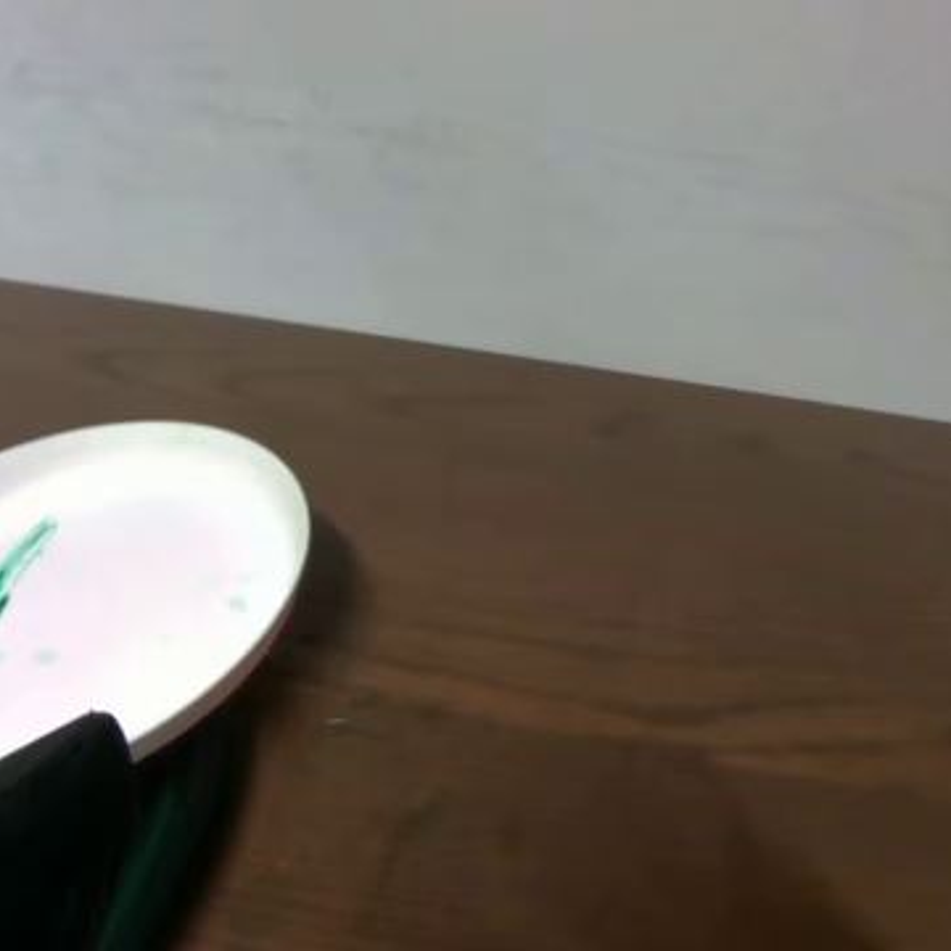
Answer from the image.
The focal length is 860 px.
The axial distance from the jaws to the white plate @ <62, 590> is 20.1 cm.
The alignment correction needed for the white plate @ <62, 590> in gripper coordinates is 18.2 cm to the left and 10.3 cm down.
